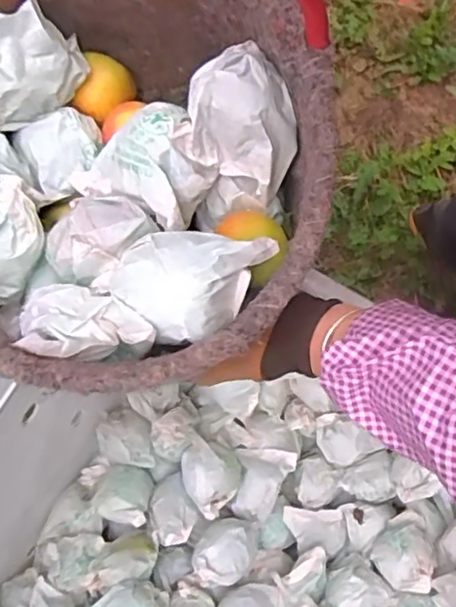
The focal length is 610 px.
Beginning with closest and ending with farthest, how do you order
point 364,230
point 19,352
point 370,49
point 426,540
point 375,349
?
point 375,349
point 19,352
point 426,540
point 364,230
point 370,49

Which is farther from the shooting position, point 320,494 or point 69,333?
point 320,494

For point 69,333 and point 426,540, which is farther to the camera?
point 426,540

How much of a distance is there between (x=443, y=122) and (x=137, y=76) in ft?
3.35

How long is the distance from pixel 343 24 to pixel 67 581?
1435mm

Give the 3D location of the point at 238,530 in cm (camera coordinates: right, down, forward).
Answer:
(2.2, 37.9, 100.1)

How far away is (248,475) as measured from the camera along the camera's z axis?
101.7 centimetres

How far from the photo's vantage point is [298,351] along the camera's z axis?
51.0 centimetres

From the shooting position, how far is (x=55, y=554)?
39.25 inches

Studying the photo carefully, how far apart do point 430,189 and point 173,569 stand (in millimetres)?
984

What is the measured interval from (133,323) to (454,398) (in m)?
0.25

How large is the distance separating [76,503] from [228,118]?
0.76 meters

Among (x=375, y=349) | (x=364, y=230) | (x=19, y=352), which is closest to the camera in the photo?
(x=375, y=349)

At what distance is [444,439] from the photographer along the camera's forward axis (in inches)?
13.88

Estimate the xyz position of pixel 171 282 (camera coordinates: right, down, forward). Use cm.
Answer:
(-3.9, -1.5, 46.7)

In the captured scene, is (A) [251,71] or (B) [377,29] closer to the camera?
(A) [251,71]

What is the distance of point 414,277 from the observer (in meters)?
1.36

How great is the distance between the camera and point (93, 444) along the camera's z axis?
3.554ft

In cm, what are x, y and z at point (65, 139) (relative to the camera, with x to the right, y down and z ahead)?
(-14.6, -15.1, 60.4)

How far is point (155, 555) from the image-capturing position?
1011 mm

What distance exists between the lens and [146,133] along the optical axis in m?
0.55

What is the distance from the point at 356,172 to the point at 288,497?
2.622ft

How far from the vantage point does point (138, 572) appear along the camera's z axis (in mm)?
992
